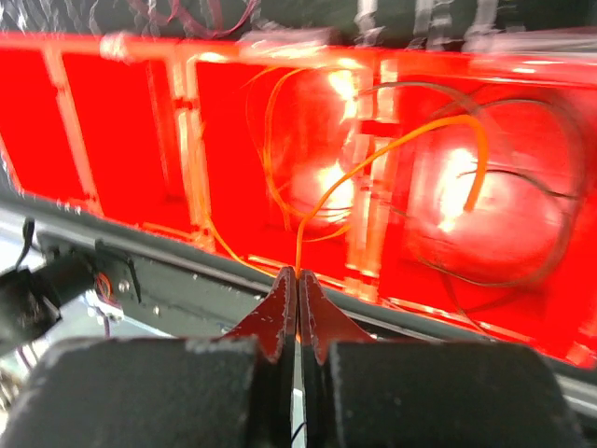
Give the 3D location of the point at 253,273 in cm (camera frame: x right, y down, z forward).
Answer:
(-5.2, 4.8, 39.1)

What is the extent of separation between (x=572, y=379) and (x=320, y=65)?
0.306 meters

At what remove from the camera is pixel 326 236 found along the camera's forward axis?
0.309m

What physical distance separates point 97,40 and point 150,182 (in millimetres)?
144

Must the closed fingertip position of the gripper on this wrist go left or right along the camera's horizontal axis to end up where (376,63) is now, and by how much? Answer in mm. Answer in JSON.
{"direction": "right", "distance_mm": 35}

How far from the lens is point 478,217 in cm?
24.7

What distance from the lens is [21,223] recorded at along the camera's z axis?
567mm

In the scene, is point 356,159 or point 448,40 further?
point 448,40

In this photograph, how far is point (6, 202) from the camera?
569 mm

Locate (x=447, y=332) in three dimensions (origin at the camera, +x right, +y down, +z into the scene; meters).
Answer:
(0.122, 0.088, 0.306)

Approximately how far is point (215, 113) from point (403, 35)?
0.127 m

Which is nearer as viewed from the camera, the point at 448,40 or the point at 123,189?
the point at 448,40

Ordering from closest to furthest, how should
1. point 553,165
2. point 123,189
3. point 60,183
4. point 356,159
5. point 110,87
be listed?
point 356,159 < point 553,165 < point 110,87 < point 123,189 < point 60,183

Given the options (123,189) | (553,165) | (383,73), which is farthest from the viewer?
(123,189)

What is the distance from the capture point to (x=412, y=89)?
0.162m

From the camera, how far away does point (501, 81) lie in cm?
14.4

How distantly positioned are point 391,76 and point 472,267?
0.538 feet

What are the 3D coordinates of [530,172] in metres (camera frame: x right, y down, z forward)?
(0.139, -0.034, 0.221)

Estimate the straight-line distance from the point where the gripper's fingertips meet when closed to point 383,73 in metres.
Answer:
0.097

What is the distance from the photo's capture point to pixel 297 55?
174 mm

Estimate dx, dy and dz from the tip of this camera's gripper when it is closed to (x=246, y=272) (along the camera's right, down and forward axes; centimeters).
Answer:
(-5.8, 2.8, 24.6)

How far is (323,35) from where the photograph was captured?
166 millimetres

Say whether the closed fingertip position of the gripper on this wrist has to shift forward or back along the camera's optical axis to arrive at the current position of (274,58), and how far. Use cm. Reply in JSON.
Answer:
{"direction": "forward", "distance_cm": 3.1}

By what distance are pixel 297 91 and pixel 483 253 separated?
177 mm

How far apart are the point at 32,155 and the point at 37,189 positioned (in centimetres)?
3.6

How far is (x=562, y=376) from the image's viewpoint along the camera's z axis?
289 mm

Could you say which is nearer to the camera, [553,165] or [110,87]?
[553,165]
